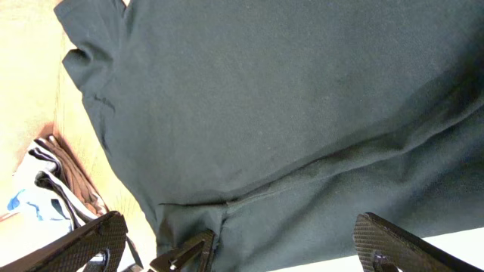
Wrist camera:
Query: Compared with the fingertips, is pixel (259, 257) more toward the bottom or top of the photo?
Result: bottom
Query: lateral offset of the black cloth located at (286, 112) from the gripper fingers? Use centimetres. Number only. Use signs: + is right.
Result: +4.2
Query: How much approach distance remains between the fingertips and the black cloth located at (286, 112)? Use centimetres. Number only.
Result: 14.3
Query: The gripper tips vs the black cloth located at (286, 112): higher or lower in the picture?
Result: lower
